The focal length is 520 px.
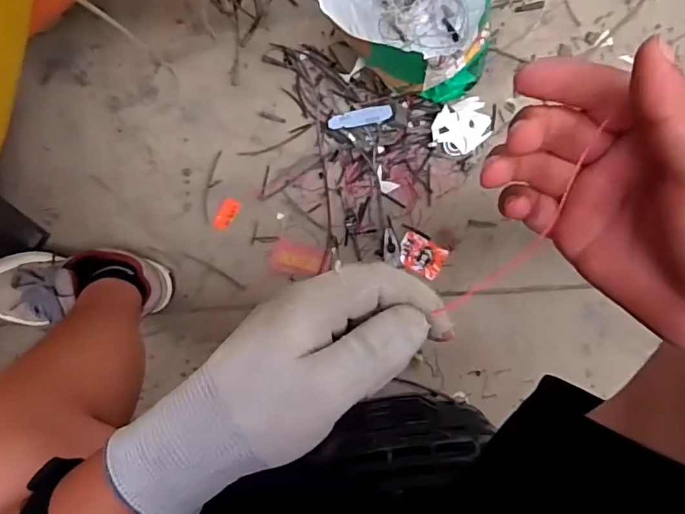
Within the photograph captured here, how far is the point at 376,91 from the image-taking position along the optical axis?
0.78m

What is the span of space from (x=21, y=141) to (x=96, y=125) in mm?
117

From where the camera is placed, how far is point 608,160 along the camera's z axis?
0.816ft

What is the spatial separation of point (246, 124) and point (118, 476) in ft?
2.06

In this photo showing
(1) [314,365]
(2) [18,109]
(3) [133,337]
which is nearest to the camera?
(1) [314,365]

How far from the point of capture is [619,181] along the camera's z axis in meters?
0.25

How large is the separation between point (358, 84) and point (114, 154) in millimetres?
385

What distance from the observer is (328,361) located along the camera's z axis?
22.2 centimetres

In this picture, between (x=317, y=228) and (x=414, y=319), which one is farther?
(x=317, y=228)

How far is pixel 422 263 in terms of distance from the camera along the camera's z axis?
0.79 meters

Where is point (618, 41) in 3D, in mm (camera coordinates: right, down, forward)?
(387, -304, 766)

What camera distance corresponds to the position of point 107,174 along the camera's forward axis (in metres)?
0.76

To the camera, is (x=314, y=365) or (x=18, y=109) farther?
(x=18, y=109)

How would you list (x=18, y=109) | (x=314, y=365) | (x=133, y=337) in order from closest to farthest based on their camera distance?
(x=314, y=365) → (x=133, y=337) → (x=18, y=109)

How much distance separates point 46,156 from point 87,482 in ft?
2.15

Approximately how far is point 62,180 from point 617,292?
76.3 centimetres

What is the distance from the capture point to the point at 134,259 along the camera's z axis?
2.290 ft

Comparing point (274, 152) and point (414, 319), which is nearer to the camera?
point (414, 319)

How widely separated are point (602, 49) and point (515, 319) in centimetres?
40.3

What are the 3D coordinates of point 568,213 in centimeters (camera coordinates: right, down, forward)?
(11.1, -2.2, 26.7)

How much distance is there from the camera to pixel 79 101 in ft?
2.47

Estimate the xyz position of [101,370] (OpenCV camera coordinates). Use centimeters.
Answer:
(-21.7, 10.2, 44.8)

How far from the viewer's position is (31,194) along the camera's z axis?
0.76 m
